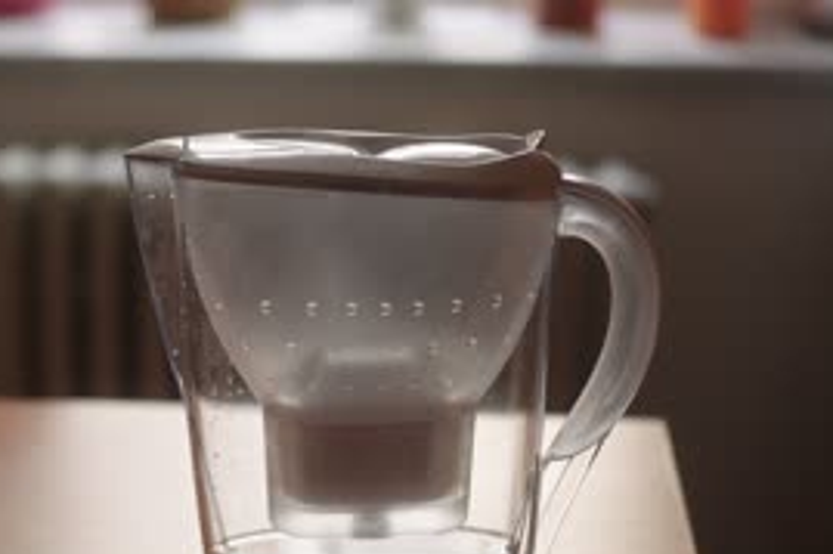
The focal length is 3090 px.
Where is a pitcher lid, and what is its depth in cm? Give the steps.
Location: (366, 162)
Edge pixels: (128, 153), (558, 168)
Apparent size = √((558 − 128)² + (168 − 153)²) = 430 px
True size ≈ 20.8 cm
Distance from the camera = focal length × true size / apparent size = 3090 × 20.8 / 430 = 149.5 cm
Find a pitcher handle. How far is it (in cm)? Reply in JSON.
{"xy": [611, 360], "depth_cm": 156.5}
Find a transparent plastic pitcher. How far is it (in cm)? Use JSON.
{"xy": [376, 385], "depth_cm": 152.0}
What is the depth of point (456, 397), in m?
1.53
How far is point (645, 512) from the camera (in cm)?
179.6
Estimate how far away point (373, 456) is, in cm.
152.7
